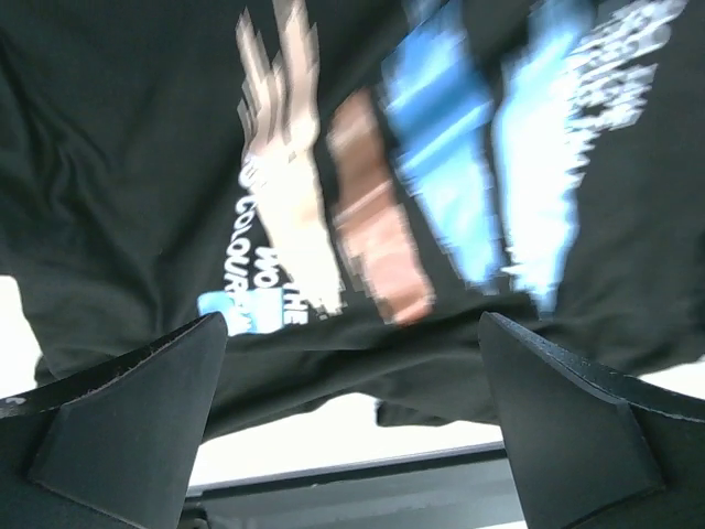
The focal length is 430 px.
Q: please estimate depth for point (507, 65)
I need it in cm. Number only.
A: 21.1
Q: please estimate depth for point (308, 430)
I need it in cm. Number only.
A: 35.8
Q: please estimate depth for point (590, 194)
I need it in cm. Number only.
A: 26.5
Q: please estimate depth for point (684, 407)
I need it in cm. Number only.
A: 6.9
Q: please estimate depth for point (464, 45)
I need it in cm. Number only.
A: 20.2
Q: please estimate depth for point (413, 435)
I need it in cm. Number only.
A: 38.8
